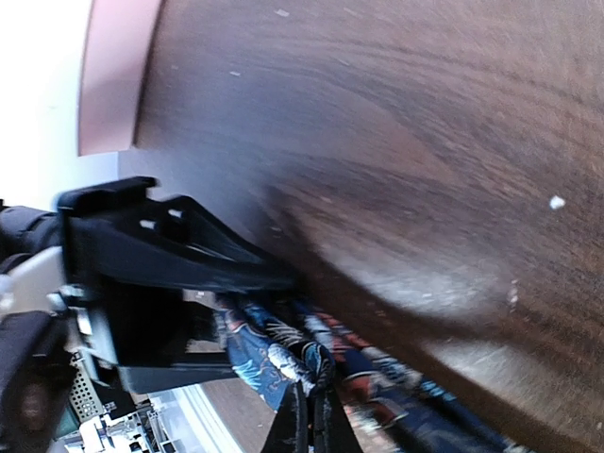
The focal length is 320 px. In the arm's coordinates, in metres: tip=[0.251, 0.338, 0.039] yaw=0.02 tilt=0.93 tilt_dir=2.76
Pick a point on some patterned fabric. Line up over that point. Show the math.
Patterned fabric: at (281, 342)
Where the gripper would land: (368, 366)
Gap right in the image ≈ -0.016 m
Gap up in the image ≈ 0.013 m
Image right, in the arm's axes = (cos(yaw), sin(yaw)) = (cos(0.02), sin(0.02)) = (1.000, 0.020)
Image up, in the arm's axes = (-sin(yaw), cos(yaw)) = (-0.020, 1.000)
Move = gap right × image right + gap up × image up = -0.016 × (1.000, 0.020) + 0.013 × (-0.020, 1.000) = (-0.016, 0.013) m
Goal = tip + move = (0.251, 0.338) + (-0.016, 0.013) = (0.235, 0.351) m
Length of the move = √((-0.016)² + 0.013²) = 0.021 m
Lined up before moving (within 0.02 m)? 0.021 ≥ 0.02, so no
